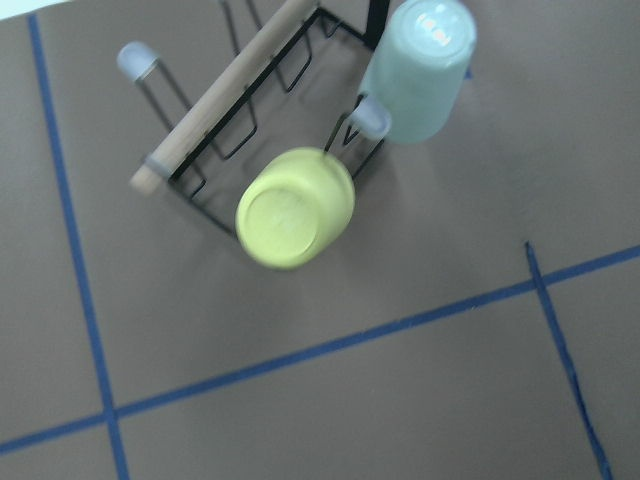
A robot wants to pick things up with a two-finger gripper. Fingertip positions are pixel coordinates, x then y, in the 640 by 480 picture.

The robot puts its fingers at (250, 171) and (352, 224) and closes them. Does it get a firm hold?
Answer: Yes

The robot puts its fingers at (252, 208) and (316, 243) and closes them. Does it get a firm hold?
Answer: No

